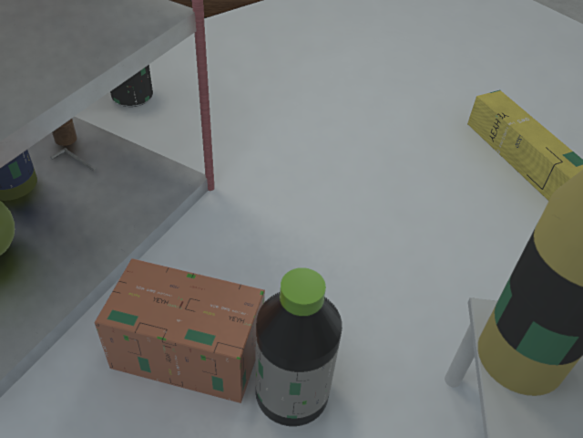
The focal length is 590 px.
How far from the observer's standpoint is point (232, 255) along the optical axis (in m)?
0.590

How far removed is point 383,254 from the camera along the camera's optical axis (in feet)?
1.972

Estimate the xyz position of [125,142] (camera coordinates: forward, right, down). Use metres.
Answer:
(0.675, -0.191, -0.087)

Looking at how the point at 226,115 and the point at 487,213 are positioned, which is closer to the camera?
the point at 487,213

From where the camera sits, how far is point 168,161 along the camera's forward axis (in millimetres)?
656

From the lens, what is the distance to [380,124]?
75.2cm

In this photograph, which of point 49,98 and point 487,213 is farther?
point 487,213

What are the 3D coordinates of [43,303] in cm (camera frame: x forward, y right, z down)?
(51.9, -21.9, 7.4)

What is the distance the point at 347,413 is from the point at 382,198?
260 millimetres

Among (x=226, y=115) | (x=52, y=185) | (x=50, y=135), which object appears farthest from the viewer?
(x=226, y=115)

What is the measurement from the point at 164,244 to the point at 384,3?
61.6cm

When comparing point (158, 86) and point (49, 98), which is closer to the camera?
point (49, 98)

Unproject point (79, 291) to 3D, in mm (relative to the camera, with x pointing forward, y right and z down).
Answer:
(529, -190, 65)

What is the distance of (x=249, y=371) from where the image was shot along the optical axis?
0.487 meters

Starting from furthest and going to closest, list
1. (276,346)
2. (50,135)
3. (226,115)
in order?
(226,115)
(50,135)
(276,346)

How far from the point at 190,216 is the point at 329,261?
155mm

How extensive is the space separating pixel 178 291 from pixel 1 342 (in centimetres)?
15.9

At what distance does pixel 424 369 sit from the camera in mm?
512

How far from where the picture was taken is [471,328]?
0.434m

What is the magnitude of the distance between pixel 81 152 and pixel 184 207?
0.143 m

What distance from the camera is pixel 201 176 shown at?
64.2 cm

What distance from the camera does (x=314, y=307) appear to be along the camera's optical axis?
1.259 feet

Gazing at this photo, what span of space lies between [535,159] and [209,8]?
1393mm
